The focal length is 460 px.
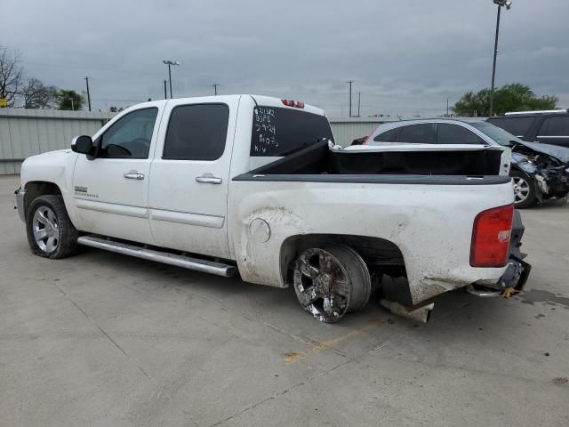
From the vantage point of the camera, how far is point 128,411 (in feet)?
8.38

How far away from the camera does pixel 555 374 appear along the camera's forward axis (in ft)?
9.45

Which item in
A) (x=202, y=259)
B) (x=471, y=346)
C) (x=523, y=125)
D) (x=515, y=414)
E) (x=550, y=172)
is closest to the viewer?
(x=515, y=414)

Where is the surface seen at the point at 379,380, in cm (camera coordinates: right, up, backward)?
(59, -104, -285)

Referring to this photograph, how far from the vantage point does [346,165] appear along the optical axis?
4773 millimetres

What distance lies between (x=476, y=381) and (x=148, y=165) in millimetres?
3351

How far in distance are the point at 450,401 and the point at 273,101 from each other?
114 inches

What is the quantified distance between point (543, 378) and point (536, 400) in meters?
0.29

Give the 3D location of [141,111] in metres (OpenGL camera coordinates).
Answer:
(-1.48, 1.05, -4.73)

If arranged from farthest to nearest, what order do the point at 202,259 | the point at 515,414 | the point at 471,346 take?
the point at 202,259 → the point at 471,346 → the point at 515,414

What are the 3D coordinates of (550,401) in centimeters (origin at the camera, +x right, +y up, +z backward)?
(151, -107, -259)

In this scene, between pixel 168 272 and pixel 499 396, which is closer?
pixel 499 396

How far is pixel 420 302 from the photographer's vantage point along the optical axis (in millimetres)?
3291

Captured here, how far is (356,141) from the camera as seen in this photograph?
906 cm

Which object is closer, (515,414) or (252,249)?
(515,414)

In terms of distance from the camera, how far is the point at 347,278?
3439mm

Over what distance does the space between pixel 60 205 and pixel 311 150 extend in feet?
10.4

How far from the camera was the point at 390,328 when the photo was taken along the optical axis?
359 cm

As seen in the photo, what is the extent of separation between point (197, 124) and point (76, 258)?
268cm

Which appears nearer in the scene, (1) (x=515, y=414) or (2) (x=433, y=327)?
(1) (x=515, y=414)

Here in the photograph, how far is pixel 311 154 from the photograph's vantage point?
4.50 metres

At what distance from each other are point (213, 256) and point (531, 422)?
107 inches

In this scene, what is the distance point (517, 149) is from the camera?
8.92m
